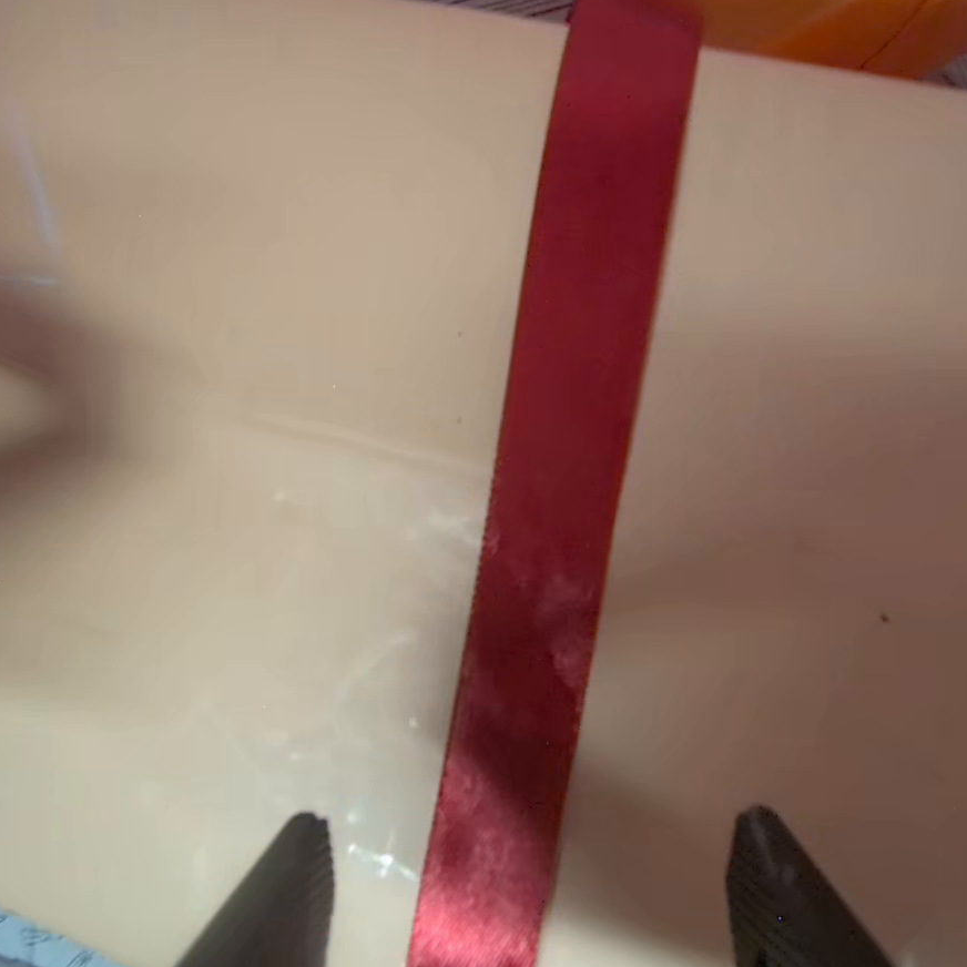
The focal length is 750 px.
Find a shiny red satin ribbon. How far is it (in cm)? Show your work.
Location: (578, 426)
Opposite edges: (485, 532), (609, 553)
Apparent size = sqrt((609 - 485)**2 + (553 - 532)**2) = 126 px
Real size ~ 1.9 cm
Distance = focal length * real size / apparent size = 750 * 1.9 / 126 = 11.3 cm
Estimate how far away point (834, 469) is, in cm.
10.7
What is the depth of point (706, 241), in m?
0.110
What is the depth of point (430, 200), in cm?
11.8
